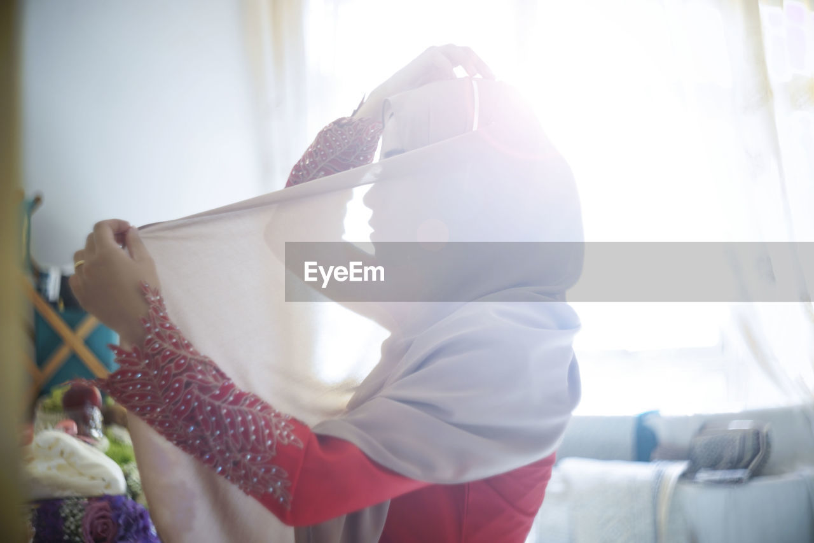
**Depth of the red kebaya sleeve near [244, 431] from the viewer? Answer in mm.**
Approximately 483 mm.

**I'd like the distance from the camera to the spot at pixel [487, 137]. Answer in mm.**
Approximately 661 mm.

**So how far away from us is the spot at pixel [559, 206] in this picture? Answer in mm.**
Approximately 659 mm.

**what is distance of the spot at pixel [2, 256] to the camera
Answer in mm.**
Approximately 265 mm.

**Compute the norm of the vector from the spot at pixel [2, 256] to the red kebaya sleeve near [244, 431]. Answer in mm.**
Approximately 260 mm.

